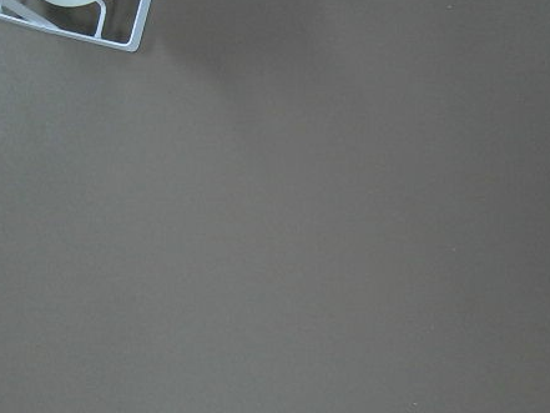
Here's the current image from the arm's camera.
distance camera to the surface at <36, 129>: 43.2 centimetres
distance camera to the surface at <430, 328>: 39.5 centimetres
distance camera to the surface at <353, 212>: 40.3 centimetres
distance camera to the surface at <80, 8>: 42.7 centimetres
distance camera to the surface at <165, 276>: 41.8 centimetres
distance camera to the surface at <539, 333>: 38.6 centimetres
